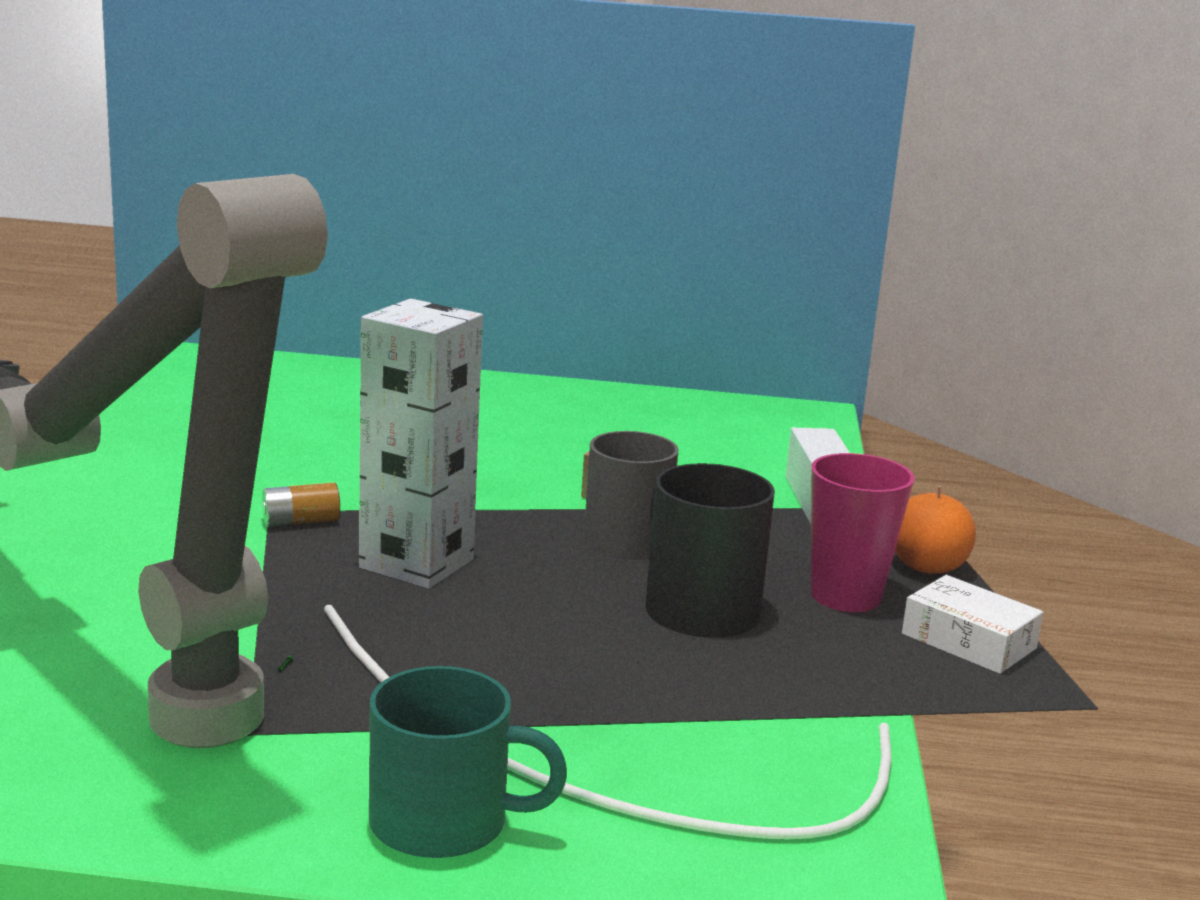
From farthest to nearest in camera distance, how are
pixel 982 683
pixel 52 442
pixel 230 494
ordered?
pixel 982 683 → pixel 52 442 → pixel 230 494

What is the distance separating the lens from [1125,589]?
3337 millimetres

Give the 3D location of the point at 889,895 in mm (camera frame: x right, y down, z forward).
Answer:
(166, 255, 864)

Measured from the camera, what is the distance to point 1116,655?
3040 mm

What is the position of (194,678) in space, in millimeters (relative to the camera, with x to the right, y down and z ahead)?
(-255, 144, 952)

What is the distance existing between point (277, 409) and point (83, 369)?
60.4 cm

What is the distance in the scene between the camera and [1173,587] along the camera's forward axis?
336.3 cm

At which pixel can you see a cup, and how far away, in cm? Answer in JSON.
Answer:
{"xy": [855, 527], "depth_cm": 116.2}

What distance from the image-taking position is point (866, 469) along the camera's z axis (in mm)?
1220

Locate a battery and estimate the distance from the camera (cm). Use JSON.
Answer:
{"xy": [301, 504], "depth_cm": 126.7}

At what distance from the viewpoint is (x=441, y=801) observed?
0.856m

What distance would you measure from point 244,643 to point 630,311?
713 millimetres

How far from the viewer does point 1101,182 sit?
361.8cm

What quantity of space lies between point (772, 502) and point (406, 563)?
0.955 ft

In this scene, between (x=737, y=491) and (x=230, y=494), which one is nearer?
(x=230, y=494)

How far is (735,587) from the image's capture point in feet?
3.708

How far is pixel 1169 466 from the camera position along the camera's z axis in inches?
142.16

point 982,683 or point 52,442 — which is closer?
point 52,442

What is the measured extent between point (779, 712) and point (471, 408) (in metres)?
0.339
